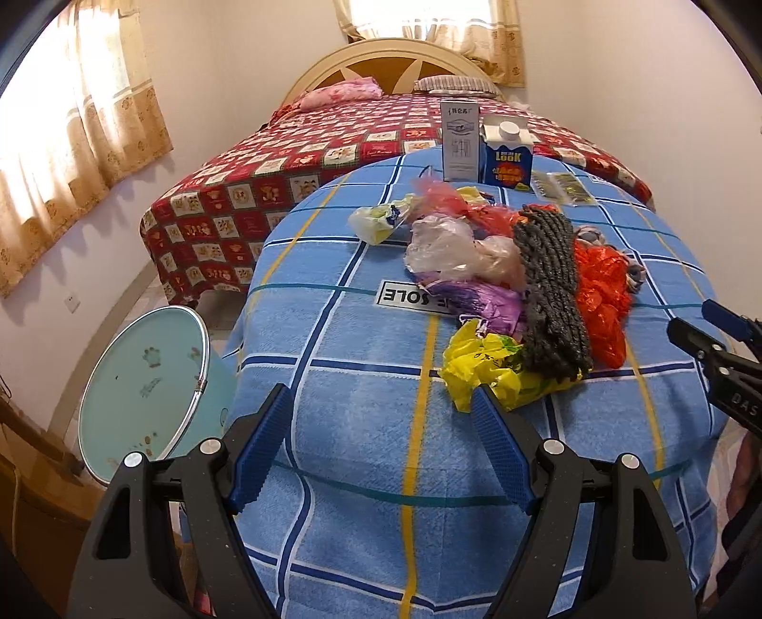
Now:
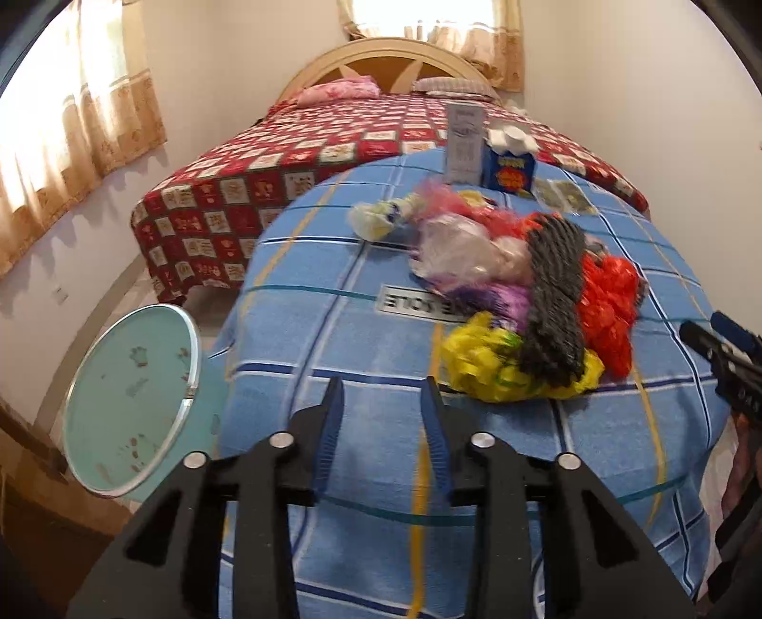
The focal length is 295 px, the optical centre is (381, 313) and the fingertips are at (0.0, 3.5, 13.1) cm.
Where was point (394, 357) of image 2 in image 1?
[389, 347]
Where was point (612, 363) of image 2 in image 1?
[603, 349]
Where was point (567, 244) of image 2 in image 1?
[559, 237]
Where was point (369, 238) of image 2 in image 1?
[370, 241]
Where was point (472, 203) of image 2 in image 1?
[468, 199]
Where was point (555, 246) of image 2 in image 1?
[547, 239]
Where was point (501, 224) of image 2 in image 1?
[496, 218]
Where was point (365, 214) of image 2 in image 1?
[365, 219]
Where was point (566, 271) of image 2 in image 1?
[562, 264]
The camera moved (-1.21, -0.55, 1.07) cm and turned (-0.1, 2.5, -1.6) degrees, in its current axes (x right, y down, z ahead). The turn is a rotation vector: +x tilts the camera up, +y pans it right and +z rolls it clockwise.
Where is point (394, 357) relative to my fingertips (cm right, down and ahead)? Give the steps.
In image 1: (389, 347)
Lens distortion: small
With the camera's turn undone = (389, 347) rotated by (0.1, -2.5, 1.6) degrees = (375, 347)
Shift in x = 375 − 394 = -19 px
Pixels from centre = 375 − 381 = -6 px
Depth = (focal length × move right − pixels from centre × move ahead) ÷ shift = (295 × (-1.21) − (-6) × 1.07) ÷ (-19) = (-356.95 − (-6.42)) ÷ (-19) = -350.53 ÷ (-19) = 18.4 cm
Right of the camera = (x − centre x) × depth ÷ focal length = (394 − 381) × 18.4 ÷ 295 = 0.8 cm
Down from the camera = (y − centre y) × depth ÷ focal length = (357 − 313) × 18.4 ÷ 295 = 2.7 cm
Offset = (right, down, depth) − fingertips = (0.8, 2.7, 18.4) − (0.0, 3.5, 13.1) = (0.8, -0.8, 5.3) cm
Between the fingers? no
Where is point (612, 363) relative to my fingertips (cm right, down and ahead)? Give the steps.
In image 1: (603, 349)
Lens distortion: too large to triangulate
Estimated depth ≈ 14.9 cm
Right of the camera ≈ 15.4 cm
Down from the camera ≈ 3.4 cm
Offset = (right, down, depth) − fingertips = (15.4, 3.4, 14.9) − (0.0, 3.5, 13.1) = (15.4, -0.1, 1.8) cm
Between the fingers? no
